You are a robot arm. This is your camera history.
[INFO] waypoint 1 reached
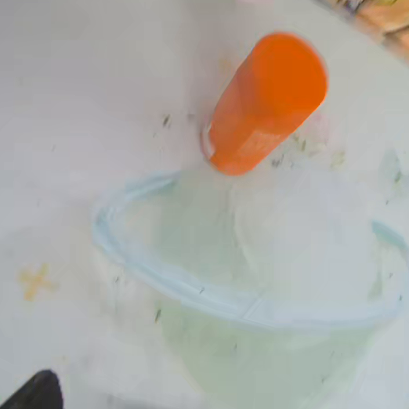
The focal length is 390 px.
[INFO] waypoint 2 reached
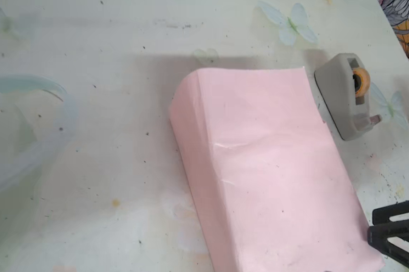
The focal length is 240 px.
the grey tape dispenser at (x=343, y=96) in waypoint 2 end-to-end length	0.115 m
